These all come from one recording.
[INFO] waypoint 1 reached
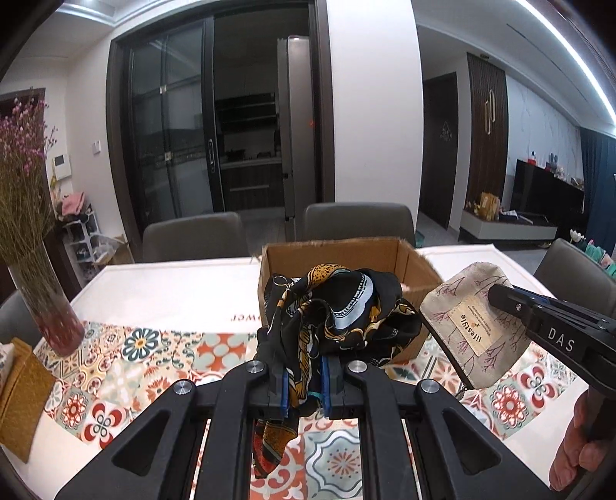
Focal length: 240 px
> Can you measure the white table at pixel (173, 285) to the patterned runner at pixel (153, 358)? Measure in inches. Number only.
9.9
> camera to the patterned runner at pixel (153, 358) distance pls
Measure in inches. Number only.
13.5
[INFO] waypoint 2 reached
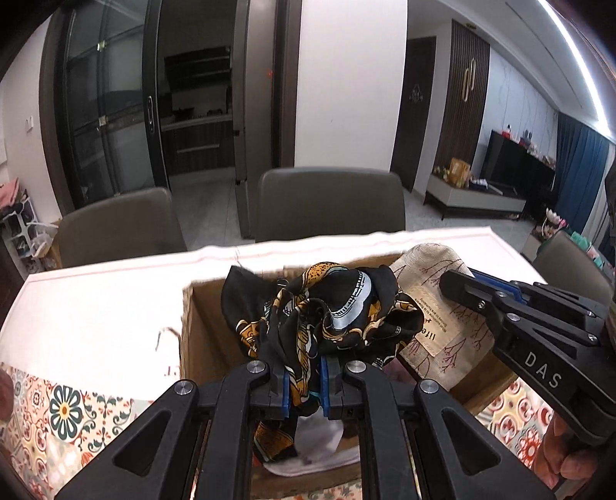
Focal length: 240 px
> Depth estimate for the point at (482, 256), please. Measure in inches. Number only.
18.7
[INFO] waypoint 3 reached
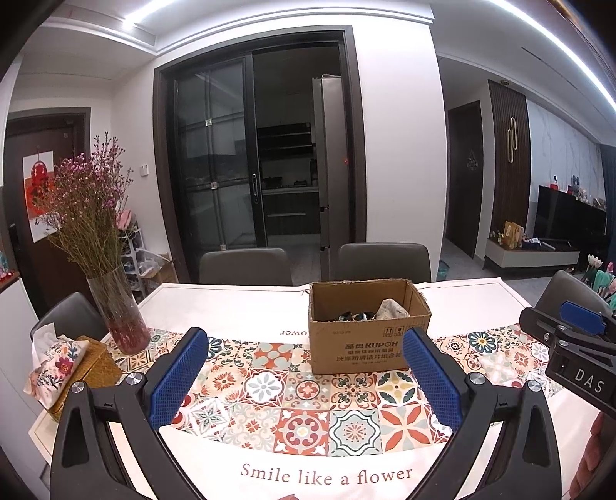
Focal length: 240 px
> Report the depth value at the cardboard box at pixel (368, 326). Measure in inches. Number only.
15.8
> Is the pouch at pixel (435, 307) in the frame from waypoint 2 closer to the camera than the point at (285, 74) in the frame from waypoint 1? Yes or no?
yes
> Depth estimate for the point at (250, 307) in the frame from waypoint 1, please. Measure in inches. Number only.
18.9
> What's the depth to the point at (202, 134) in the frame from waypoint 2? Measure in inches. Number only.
98.6
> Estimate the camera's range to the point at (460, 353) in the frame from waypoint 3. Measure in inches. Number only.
18.0
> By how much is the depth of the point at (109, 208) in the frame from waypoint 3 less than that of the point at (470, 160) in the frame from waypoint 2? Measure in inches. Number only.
69.1
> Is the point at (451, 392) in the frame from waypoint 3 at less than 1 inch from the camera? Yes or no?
no
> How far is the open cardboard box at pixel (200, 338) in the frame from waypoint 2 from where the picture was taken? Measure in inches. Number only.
6.2
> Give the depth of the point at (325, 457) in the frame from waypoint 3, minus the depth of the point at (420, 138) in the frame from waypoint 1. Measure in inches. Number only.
-37.4
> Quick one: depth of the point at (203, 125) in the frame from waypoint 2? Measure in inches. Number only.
96.1
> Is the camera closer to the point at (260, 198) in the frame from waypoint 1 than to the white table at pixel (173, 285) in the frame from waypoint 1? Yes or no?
no
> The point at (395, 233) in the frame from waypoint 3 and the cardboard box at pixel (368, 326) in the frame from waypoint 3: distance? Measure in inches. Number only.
51.5
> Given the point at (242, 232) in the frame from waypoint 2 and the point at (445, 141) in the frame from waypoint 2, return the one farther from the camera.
point at (445, 141) in the frame from waypoint 2
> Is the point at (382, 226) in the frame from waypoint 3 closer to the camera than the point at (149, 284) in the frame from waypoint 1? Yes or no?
no
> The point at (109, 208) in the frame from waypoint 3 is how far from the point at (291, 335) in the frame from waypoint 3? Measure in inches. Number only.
22.6
